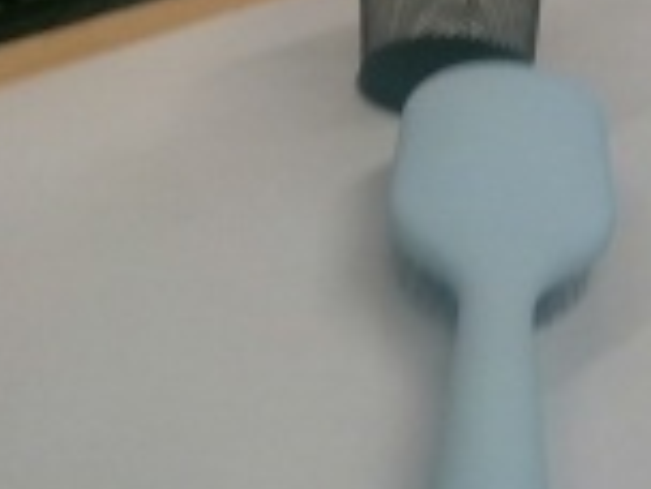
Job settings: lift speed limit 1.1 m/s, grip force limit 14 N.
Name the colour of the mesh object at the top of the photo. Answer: dark grey or black
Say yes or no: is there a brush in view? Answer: yes
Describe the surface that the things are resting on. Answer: a plain white or light grey surface
Relative to point (344, 208), how far back does point (627, 66) sit? Answer: 3.7 inches
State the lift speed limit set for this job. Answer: 1.1 m/s
